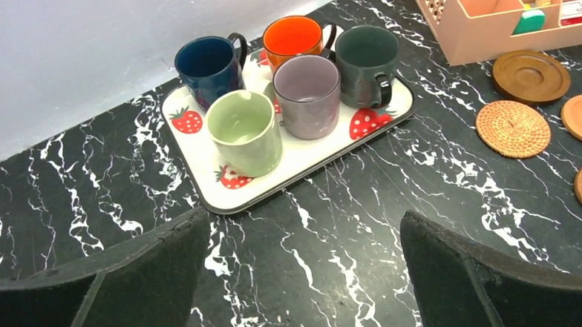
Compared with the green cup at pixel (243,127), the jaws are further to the right in the image.
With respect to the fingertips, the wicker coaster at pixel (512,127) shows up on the right side of the frame.
